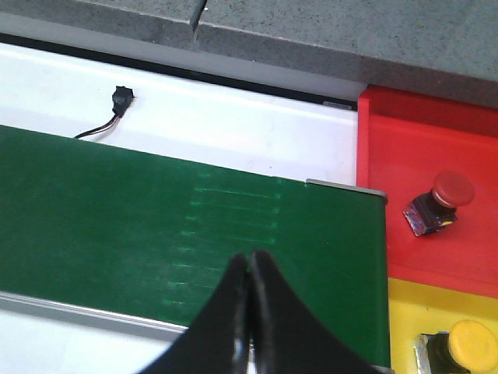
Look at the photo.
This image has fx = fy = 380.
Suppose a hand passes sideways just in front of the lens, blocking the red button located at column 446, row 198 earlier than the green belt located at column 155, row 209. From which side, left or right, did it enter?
Right
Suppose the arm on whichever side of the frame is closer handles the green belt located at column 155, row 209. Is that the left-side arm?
Yes
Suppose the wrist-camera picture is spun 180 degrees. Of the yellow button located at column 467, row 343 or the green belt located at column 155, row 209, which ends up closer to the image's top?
The yellow button
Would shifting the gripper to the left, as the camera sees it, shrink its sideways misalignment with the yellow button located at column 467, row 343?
No
